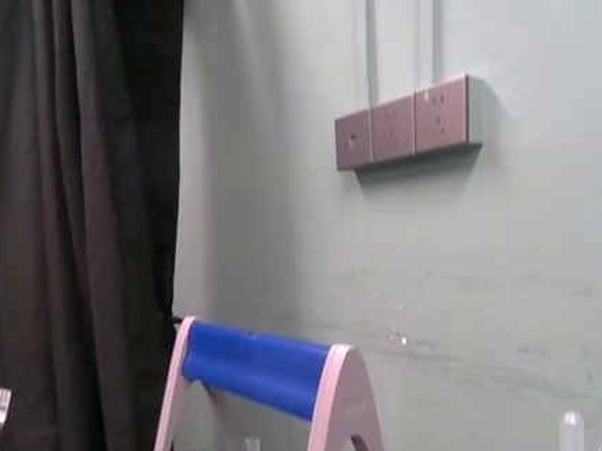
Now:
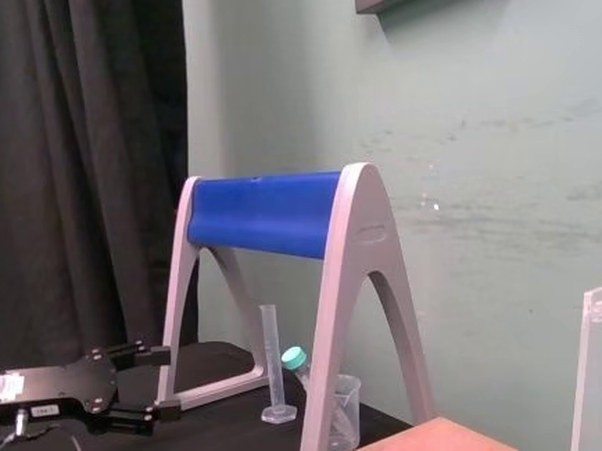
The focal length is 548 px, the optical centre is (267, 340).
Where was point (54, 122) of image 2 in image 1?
[55, 236]
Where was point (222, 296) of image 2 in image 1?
[198, 395]
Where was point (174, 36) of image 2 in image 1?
[170, 163]
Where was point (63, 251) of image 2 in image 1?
[49, 352]
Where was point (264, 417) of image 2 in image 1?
out of view
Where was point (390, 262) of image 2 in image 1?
[368, 427]
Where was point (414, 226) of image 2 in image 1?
[384, 355]
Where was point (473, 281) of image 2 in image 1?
[436, 411]
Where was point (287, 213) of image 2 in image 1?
[279, 372]
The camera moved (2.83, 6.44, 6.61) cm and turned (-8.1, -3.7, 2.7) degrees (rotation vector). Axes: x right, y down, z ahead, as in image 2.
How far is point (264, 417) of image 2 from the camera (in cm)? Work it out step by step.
Match in image 1: out of view, so can't triangulate
Estimated depth ≈ 63.6 cm
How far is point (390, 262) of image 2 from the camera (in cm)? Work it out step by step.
Match in image 1: (368, 427)
Lens distortion: small
With the camera's turn undone = (368, 427) rotated by (8.1, 3.7, -2.7) degrees = (406, 344)
Parallax in y = 344 − 262 = 82 px
Pixels from centre = 344 − 340 = 4 px
Depth = (focal length × move down − pixels from centre × move ahead) ÷ parallax = (548 × 6.44 − 4 × 6.61) ÷ 82 = (3529.12 − 26.44) ÷ 82 = 3502.68 ÷ 82 = 42.7 cm
